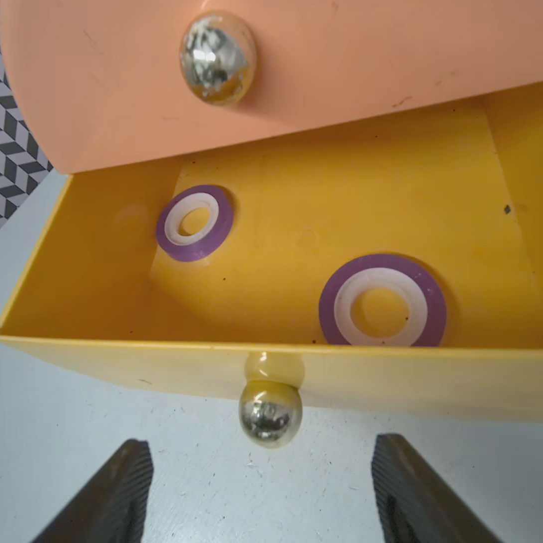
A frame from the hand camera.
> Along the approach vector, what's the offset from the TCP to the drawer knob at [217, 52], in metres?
0.043 metres along the approach axis.
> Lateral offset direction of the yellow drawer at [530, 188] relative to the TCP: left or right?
Right, I think.
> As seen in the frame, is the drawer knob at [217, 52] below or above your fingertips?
In the frame, the drawer knob at [217, 52] is above the fingertips.
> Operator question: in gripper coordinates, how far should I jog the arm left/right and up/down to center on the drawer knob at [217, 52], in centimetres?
The sideways and vertical offset from the gripper's axis to the drawer knob at [217, 52] is 1.0 centimetres left and 9.3 centimetres up.
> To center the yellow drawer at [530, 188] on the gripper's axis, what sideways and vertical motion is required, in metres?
Move the gripper 0.122 metres right and 0.047 metres up.
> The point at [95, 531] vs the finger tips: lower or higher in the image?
In the image, the point at [95, 531] appears lower than the finger tips.
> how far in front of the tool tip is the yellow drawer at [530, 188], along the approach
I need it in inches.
Approximately 3.2 inches.
